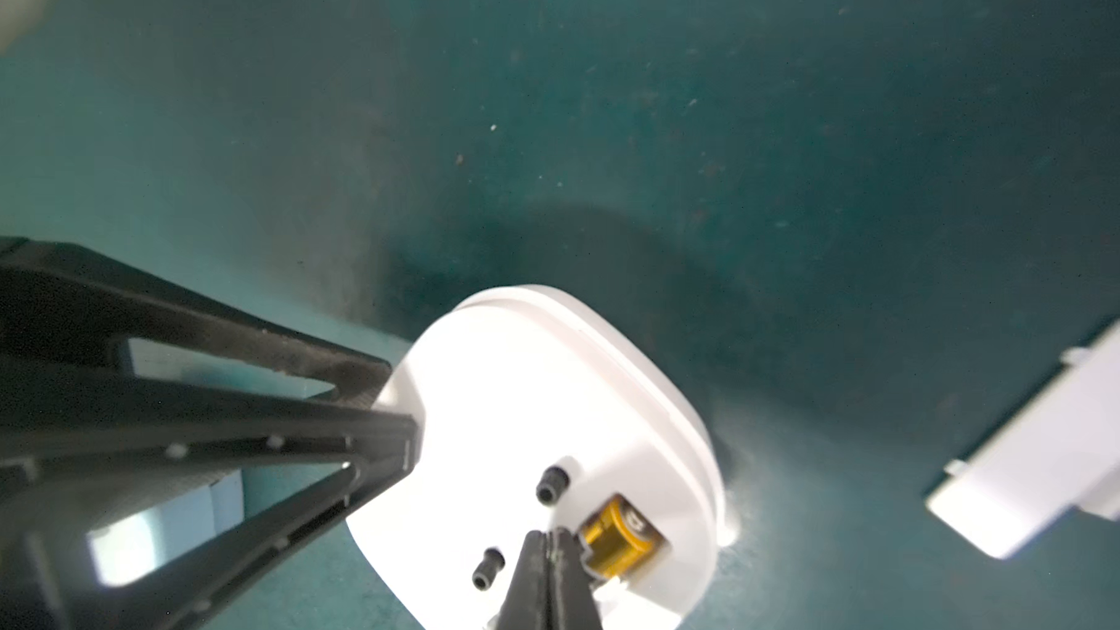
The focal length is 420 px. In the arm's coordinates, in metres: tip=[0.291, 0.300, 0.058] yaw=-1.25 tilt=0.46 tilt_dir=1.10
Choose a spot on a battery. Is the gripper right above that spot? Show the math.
Battery: pixel (621, 540)
Where the gripper would land: (550, 533)
Error right in the picture ~ 0.018 m
Error up in the picture ~ 0.003 m
Picture right, in the arm's axes = (cos(yaw), sin(yaw)) = (cos(-1.25), sin(-1.25)) = (0.315, -0.949)
Picture up, in the arm's axes = (-sin(yaw), cos(yaw)) = (0.949, 0.315)
Move = error right * picture right + error up * picture up = 0.018 * (0.315, -0.949) + 0.003 * (0.949, 0.315) = (0.009, -0.016) m
Target = tip + move = (0.291, 0.300) + (0.009, -0.016) = (0.300, 0.284) m
Length of the move = sqrt(0.009**2 + (-0.016)**2) = 0.018 m
Lined up (within 0.02 m)? 0.018 < 0.02, so yes
